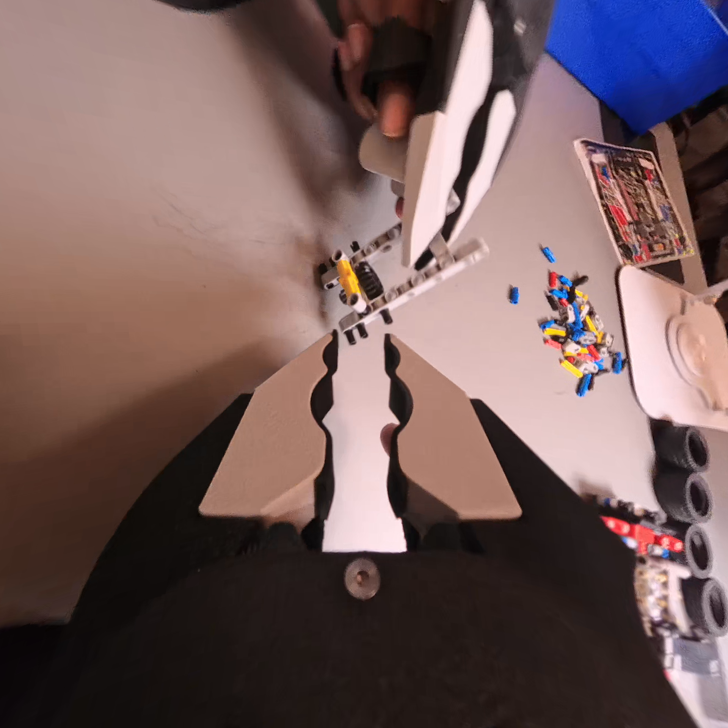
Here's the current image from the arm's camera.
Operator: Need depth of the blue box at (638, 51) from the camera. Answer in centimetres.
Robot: 35.0 cm.
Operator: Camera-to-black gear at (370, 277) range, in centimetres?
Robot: 17.5 cm.
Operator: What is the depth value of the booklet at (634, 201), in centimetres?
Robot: 38.9 cm.
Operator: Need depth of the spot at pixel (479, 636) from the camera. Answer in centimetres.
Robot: 4.3 cm.
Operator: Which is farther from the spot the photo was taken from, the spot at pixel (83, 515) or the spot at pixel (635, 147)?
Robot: The spot at pixel (635, 147).
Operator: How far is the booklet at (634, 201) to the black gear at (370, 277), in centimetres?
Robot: 43.2 cm.
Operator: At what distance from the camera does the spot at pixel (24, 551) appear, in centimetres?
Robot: 11.8 cm.
